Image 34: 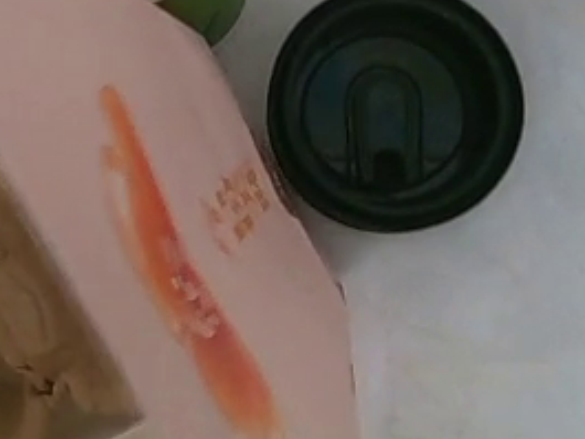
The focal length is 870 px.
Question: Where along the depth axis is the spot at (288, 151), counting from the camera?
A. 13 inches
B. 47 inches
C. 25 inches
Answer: A

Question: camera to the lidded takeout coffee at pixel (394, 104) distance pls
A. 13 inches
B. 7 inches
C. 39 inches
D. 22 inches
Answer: A

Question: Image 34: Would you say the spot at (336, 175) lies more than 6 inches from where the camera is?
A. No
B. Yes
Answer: B

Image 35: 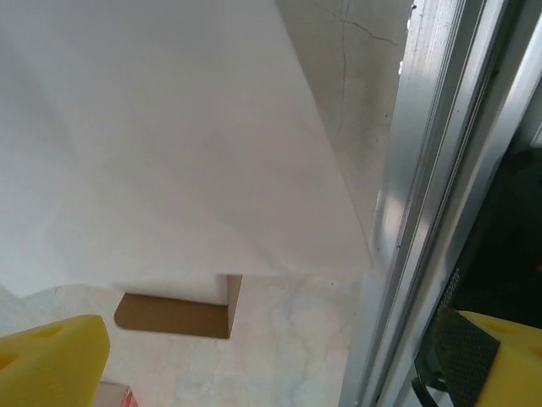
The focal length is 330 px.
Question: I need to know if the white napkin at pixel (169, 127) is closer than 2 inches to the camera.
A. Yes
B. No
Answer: B

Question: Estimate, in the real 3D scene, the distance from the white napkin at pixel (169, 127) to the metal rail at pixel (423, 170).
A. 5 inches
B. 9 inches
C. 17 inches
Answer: A

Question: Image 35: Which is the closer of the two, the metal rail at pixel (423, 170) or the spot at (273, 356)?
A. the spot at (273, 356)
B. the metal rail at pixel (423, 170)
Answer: B

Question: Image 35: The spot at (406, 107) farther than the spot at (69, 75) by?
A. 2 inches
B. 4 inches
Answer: A

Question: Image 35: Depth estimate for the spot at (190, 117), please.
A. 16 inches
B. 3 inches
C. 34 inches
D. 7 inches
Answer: B

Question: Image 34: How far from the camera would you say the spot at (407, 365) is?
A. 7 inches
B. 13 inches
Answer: B

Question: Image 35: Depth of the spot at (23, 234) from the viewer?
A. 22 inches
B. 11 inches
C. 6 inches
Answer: C

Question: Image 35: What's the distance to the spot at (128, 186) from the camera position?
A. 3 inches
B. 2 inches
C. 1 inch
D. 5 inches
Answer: D

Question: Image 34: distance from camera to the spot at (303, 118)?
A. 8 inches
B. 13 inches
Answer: B

